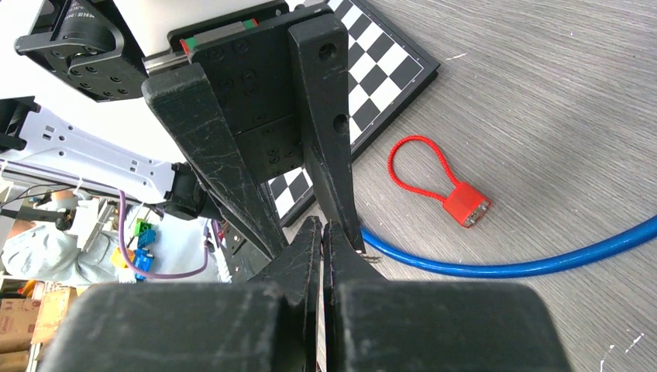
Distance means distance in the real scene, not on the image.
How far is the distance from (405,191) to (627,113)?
8.03 inches

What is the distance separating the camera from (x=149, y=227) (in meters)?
0.90

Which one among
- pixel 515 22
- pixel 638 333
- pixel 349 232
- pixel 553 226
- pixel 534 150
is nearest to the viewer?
pixel 349 232

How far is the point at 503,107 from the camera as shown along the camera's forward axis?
33.5 centimetres

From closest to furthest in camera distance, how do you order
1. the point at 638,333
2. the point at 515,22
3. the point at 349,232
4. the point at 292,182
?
the point at 349,232, the point at 638,333, the point at 515,22, the point at 292,182

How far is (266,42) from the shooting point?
0.13m

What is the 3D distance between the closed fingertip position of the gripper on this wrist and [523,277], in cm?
21.6

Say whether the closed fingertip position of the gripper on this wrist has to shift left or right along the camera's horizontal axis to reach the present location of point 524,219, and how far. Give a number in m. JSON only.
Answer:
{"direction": "right", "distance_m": 0.175}

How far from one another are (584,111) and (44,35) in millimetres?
402

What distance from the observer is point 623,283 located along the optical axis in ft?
0.78

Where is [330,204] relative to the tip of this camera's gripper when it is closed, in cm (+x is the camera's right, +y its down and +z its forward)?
(0.3, -0.8, 1.6)

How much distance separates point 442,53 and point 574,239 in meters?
0.26

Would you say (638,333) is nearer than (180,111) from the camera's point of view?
No

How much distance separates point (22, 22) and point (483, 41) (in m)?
0.41

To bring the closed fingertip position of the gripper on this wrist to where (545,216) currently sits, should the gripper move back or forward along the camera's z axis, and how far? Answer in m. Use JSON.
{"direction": "forward", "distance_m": 0.134}

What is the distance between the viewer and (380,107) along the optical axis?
42.6 cm

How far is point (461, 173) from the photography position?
346mm

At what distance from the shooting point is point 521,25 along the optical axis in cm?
34.6

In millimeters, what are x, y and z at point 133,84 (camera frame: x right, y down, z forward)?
(-130, -68, 220)

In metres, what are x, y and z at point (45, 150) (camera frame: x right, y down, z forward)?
(-0.332, -0.042, 0.386)

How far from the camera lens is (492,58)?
0.36 m

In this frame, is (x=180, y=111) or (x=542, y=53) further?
(x=542, y=53)

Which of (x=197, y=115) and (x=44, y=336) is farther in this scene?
(x=44, y=336)

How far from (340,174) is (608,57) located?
0.936ft

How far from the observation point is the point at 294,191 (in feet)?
1.64

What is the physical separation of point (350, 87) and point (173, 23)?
37.4 centimetres

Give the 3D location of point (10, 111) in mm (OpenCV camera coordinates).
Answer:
(-350, -82, 363)
